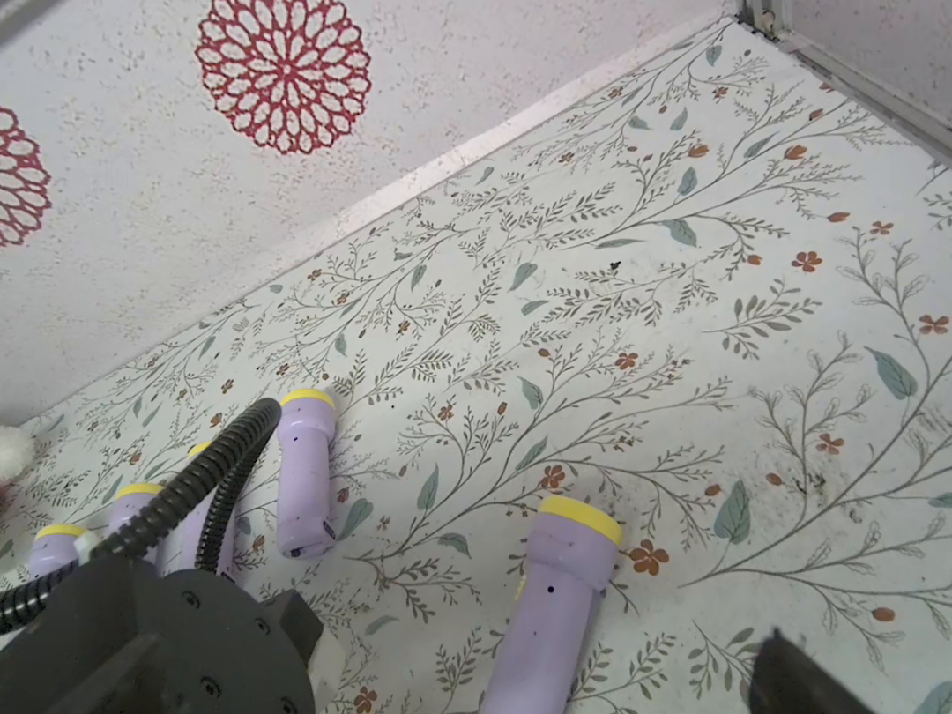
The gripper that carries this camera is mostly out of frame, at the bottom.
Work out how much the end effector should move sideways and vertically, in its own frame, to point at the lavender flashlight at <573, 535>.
5.3 cm right and 12.7 cm down
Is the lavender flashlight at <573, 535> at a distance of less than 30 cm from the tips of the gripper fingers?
yes
